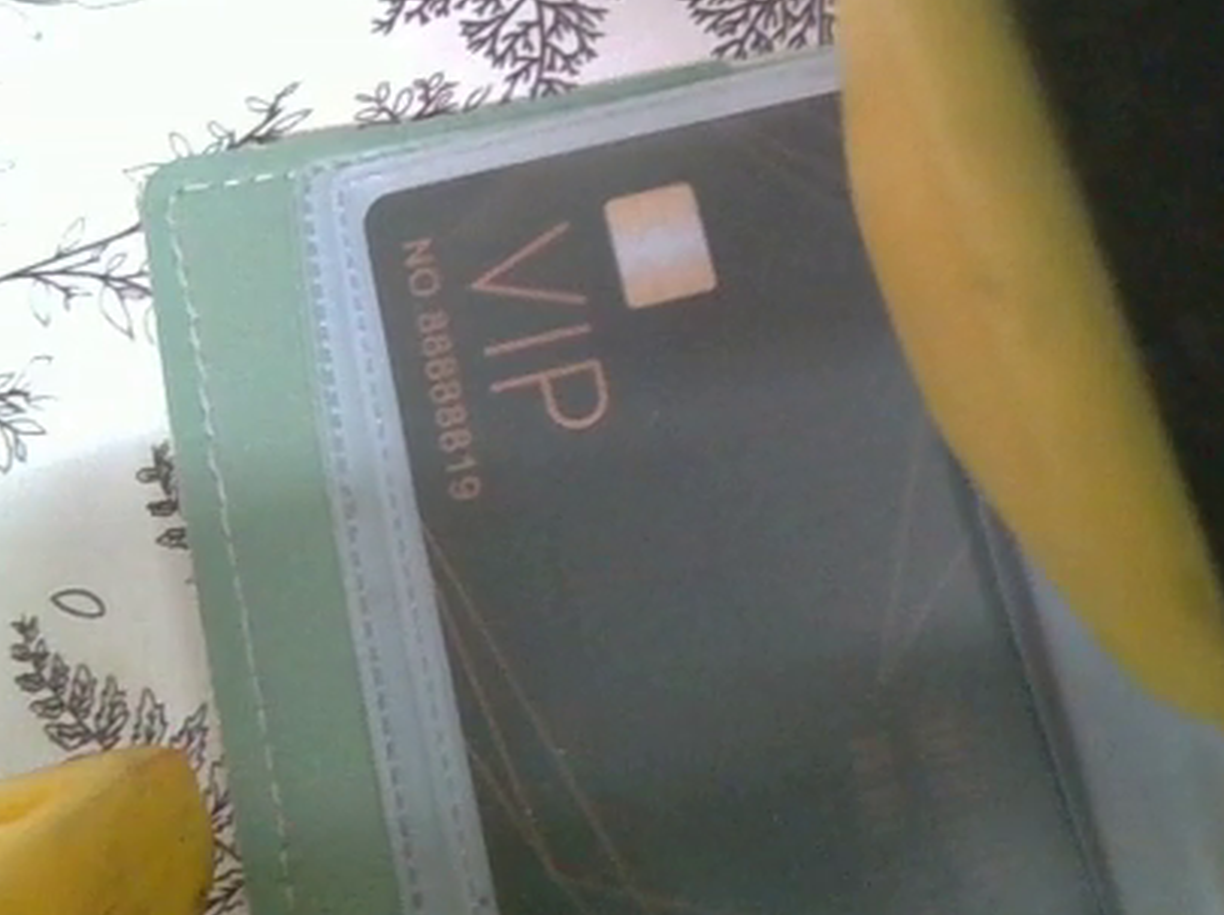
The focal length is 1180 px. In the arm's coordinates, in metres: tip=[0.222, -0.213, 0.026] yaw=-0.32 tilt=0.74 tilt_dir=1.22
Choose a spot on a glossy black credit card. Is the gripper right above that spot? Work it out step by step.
Glossy black credit card: at (729, 638)
Where the gripper would land: (786, 789)
Offset right in the picture ~ -0.004 m
Offset up in the picture ~ 0.012 m
Picture right, in the arm's axes = (cos(yaw), sin(yaw)) = (cos(-0.32), sin(-0.32)) = (0.949, -0.315)
Picture up, in the arm's axes = (-sin(yaw), cos(yaw)) = (0.315, 0.949)
Move = offset right * picture right + offset up * picture up = -0.004 * (0.949, -0.315) + 0.012 * (0.315, 0.949) = (0.000, 0.013) m
Target = tip + move = (0.222, -0.213) + (0.000, 0.013) = (0.222, -0.200) m
Length of the move = sqrt(0.000**2 + 0.013**2) = 0.013 m
Lined up (within 0.02 m)? 0.013 < 0.02, so yes
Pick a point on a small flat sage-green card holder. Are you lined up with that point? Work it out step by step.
Small flat sage-green card holder: at (246, 548)
Where the gripper would land: (786, 789)
Offset right in the picture ~ -0.047 m
Offset up in the picture ~ 0.020 m
Picture right, in the arm's axes = (cos(yaw), sin(yaw)) = (cos(-0.32), sin(-0.32)) = (0.949, -0.315)
Picture up, in the arm's axes = (-sin(yaw), cos(yaw)) = (0.315, 0.949)
Move = offset right * picture right + offset up * picture up = -0.047 * (0.949, -0.315) + 0.020 * (0.315, 0.949) = (-0.038, 0.034) m
Target = tip + move = (0.222, -0.213) + (-0.038, 0.034) = (0.184, -0.179) m
Length of the move = sqrt((-0.038)**2 + 0.034**2) = 0.051 m
Lined up (within 0.02 m)? 0.051 >= 0.02, so no
